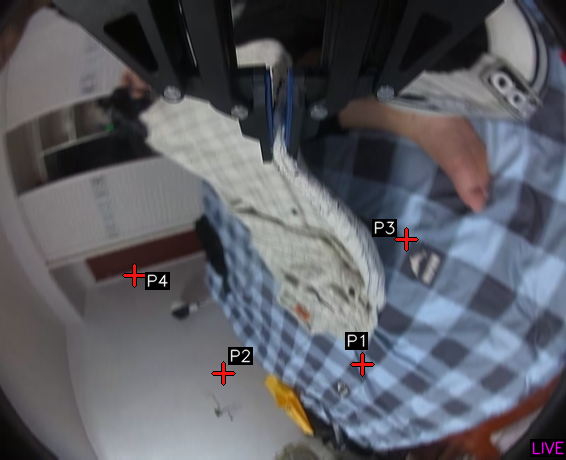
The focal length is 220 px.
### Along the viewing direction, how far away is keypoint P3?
0.35 m

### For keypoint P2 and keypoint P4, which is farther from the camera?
keypoint P4

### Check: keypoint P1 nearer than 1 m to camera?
yes

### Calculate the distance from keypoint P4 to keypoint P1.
3.17 m

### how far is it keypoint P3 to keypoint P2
2.17 m

